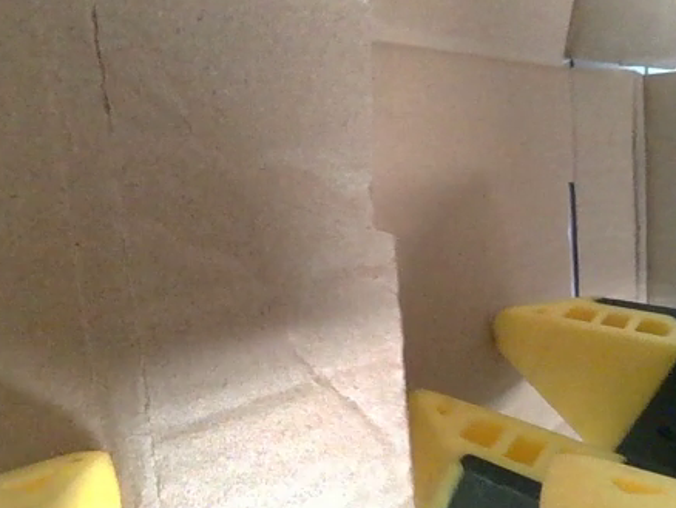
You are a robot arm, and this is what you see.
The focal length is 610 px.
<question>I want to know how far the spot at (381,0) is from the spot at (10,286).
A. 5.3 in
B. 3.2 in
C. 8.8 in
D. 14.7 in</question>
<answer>A</answer>
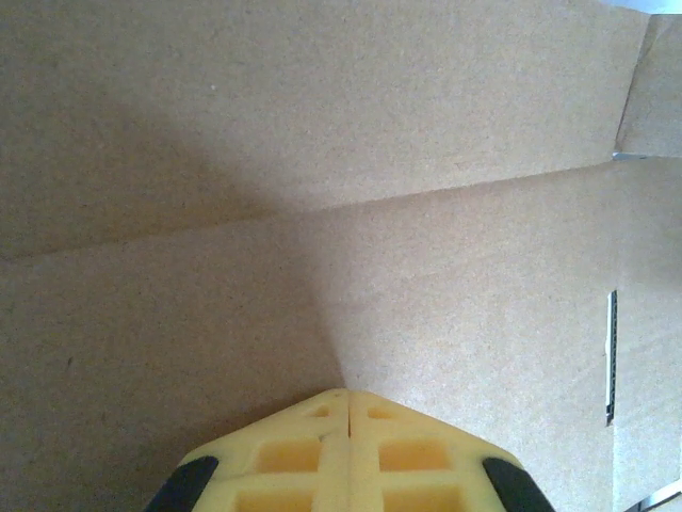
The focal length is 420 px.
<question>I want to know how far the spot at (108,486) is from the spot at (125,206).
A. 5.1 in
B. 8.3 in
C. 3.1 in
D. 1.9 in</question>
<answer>D</answer>
